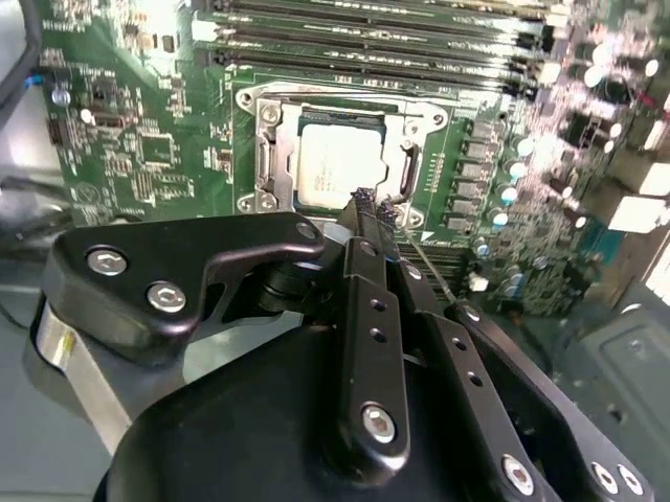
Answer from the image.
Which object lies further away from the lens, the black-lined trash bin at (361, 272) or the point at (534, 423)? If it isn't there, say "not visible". not visible
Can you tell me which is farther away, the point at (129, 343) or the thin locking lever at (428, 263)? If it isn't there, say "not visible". The thin locking lever at (428, 263).
